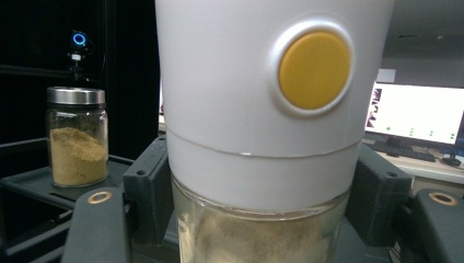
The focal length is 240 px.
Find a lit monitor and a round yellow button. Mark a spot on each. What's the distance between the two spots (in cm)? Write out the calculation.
Lit monitor: at (412, 113), depth: about 170.8 cm
Round yellow button: at (314, 68), depth: about 5.0 cm
Difference in the image plane: about 129.1 cm
Depth difference = 170.8 - 5.0 = 165.8 cm
Straight-line distance = sqrt(difference in the image plane^2 + depth difference^2) = sqrt(129.1^2 + 165.8^2) = 210.1 cm
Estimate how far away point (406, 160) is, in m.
1.450
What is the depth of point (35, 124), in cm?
110.8
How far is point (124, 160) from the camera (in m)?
0.340
